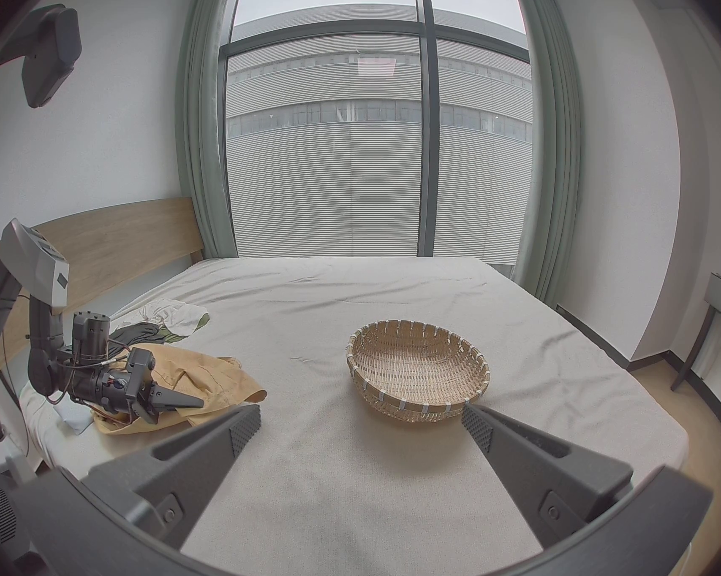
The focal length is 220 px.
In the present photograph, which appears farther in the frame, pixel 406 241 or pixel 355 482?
pixel 406 241

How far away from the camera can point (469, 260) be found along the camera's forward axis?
1.315 meters

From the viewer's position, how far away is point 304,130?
1.248 meters

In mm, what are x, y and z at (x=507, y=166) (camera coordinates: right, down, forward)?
(955, -805, 1161)

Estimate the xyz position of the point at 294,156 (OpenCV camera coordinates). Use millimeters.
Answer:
(-440, -879, 1310)

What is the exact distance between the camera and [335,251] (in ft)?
5.018

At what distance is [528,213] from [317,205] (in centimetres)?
141.2

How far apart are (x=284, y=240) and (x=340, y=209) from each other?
0.455 m

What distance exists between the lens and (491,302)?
2.496 ft

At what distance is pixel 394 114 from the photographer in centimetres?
120.7

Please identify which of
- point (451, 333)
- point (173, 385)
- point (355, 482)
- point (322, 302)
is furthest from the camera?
point (322, 302)

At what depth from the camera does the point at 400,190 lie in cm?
139.1

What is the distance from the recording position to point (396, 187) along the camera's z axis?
138.4 cm

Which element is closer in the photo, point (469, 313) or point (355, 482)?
point (355, 482)

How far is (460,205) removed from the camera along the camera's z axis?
1291 mm

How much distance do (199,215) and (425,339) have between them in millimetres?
1631

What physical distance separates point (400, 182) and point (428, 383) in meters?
1.313

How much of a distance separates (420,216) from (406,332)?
110.6cm

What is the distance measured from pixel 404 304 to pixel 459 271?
540 millimetres

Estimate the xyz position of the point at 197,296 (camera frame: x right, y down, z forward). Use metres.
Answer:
(-0.711, 0.032, 0.821)

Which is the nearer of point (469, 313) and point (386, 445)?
point (386, 445)

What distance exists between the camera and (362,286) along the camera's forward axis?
35.84 inches

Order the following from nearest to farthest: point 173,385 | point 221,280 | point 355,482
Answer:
point 355,482
point 173,385
point 221,280
